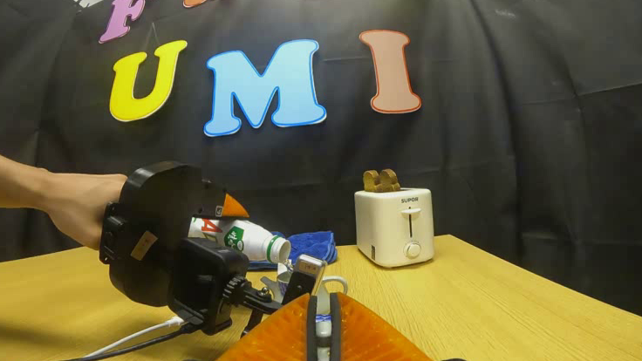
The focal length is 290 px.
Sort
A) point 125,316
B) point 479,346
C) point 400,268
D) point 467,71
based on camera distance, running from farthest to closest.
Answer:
point 467,71, point 400,268, point 125,316, point 479,346

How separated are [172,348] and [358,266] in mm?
393

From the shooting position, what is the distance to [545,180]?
1.597ft

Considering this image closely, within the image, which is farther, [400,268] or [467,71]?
[467,71]

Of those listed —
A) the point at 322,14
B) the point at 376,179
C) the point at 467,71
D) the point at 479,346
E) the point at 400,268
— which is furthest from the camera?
the point at 322,14

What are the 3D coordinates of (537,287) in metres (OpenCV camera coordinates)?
(0.292, 0.164, 0.260)

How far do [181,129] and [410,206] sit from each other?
67.5 centimetres

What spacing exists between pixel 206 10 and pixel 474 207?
1180mm

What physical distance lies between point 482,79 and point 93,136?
1.259m

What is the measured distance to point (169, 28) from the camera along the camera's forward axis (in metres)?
0.787

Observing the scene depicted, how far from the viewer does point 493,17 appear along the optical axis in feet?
1.889

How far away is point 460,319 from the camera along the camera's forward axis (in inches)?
9.78

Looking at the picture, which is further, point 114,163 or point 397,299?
point 114,163

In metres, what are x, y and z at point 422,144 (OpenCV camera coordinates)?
(0.284, -0.114, 0.732)

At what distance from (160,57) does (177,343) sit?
3.121 ft

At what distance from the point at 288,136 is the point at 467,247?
0.551 meters

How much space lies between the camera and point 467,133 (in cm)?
68.8

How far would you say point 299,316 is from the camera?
4.34 inches

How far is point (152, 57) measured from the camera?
0.757 meters

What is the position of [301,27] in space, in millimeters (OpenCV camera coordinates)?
(-61, -559, 766)

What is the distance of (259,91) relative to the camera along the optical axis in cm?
74.6

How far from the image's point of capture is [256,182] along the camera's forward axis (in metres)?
0.738

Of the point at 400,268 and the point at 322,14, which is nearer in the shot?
the point at 400,268
